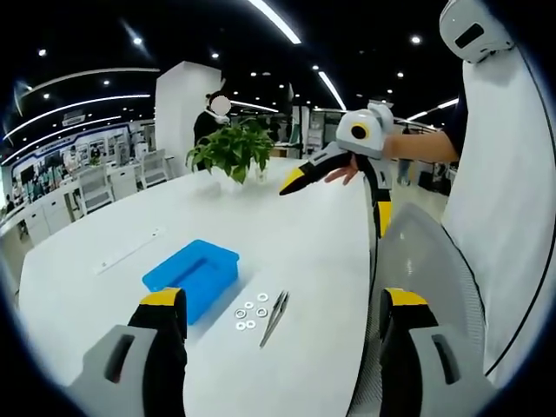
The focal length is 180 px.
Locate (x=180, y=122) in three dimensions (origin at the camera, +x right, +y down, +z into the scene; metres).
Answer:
(-1.746, -1.492, 2.547)

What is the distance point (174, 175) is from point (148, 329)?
136.13 inches

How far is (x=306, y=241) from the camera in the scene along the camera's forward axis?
0.482m

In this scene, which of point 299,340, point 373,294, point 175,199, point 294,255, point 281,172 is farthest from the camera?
point 281,172

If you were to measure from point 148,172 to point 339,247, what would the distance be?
2.855 metres

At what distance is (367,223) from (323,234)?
0.613 feet

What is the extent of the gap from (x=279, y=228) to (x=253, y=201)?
245mm

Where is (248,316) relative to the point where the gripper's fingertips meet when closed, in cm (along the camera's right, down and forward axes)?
(-5.9, 11.9, 14.5)

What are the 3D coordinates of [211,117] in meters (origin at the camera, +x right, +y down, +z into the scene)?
(-0.626, -0.812, 1.406)

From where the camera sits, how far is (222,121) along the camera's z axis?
4.599 feet

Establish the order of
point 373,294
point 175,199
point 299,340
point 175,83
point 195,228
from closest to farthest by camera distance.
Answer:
point 299,340 < point 373,294 < point 195,228 < point 175,199 < point 175,83

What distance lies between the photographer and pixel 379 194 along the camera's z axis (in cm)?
21.6

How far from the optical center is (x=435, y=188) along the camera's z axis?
384.9 centimetres

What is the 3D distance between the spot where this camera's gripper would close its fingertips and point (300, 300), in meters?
0.213

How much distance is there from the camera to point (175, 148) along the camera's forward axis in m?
2.743

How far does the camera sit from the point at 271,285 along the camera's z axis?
33.2 centimetres

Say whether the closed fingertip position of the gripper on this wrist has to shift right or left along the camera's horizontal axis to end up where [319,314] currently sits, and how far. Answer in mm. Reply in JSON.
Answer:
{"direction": "right", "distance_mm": 59}

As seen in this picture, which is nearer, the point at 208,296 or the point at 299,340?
the point at 299,340

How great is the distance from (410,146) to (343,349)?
0.376 m

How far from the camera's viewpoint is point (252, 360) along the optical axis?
185 mm

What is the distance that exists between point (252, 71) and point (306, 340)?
4.750m

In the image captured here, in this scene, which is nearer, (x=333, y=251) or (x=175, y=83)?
(x=333, y=251)

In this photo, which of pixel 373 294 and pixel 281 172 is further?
pixel 281 172

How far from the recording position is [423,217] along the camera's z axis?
30.3cm

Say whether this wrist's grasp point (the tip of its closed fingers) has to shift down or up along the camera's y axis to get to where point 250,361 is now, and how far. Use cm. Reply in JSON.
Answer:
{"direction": "down", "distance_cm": 15.1}

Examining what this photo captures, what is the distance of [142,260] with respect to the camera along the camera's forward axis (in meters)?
0.351

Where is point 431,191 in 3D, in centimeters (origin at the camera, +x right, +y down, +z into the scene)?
(425.6, -49.3, 392.8)
